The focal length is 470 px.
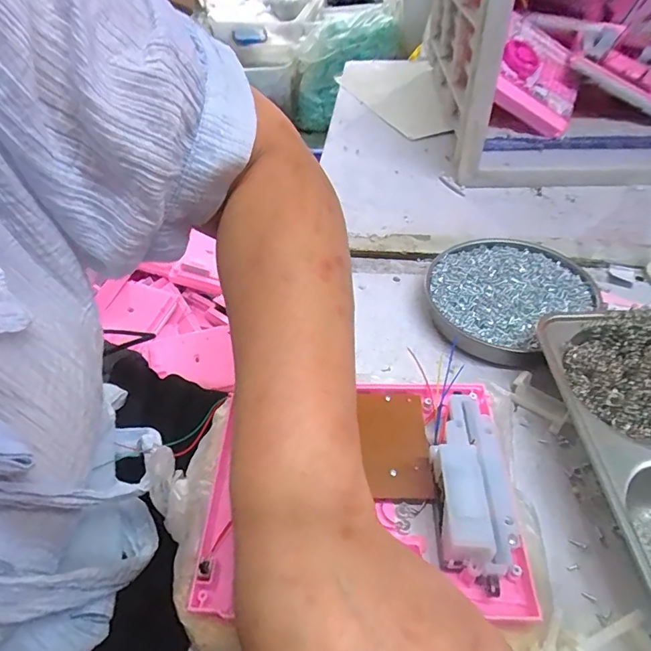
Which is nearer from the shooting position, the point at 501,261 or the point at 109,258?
the point at 109,258

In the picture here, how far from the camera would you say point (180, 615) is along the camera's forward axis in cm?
22.3

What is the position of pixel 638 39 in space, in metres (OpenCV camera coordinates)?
(0.447, -0.408, 0.664)

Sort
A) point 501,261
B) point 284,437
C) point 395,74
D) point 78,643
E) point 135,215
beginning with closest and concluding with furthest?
1. point 284,437
2. point 135,215
3. point 78,643
4. point 501,261
5. point 395,74

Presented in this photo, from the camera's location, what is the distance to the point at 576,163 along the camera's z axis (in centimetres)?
52.6

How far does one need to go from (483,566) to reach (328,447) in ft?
0.321

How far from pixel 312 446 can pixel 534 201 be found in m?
0.447

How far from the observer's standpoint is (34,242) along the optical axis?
0.748 feet

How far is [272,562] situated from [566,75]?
67.5 centimetres

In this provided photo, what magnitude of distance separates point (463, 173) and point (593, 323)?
294 mm

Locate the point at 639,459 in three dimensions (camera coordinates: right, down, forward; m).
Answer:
(0.177, 0.076, 0.262)

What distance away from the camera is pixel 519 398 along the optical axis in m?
0.336

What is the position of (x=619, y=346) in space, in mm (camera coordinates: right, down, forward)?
(200, 14, 317)

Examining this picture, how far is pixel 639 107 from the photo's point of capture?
1.958 feet

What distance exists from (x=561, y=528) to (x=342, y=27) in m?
2.230

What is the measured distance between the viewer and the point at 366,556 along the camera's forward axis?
0.179 meters

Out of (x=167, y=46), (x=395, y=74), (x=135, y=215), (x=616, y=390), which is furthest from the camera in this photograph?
(x=395, y=74)

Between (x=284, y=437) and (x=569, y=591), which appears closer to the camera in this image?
(x=284, y=437)

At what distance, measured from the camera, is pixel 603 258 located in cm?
43.5

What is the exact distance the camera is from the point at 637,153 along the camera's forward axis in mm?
540

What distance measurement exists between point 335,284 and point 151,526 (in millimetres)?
213

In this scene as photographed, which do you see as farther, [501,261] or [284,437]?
[501,261]

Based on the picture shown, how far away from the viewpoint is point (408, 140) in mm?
636
